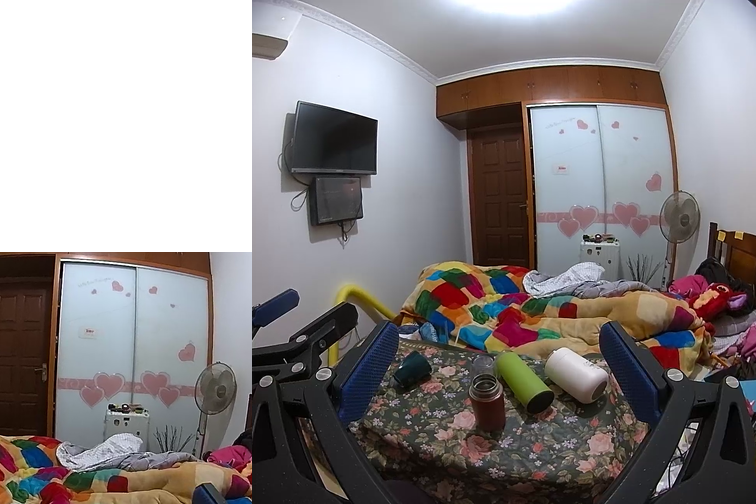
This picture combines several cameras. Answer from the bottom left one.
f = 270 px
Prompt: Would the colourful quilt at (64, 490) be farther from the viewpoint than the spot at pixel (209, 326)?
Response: Nope.

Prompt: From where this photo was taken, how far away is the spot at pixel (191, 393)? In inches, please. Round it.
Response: ~104 in.

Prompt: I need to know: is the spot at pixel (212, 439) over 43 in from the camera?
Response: Yep.

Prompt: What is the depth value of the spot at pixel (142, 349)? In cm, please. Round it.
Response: ~253 cm.

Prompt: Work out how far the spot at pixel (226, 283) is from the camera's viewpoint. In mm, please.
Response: ~2369 mm.

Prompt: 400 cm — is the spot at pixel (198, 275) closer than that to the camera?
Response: Yep.

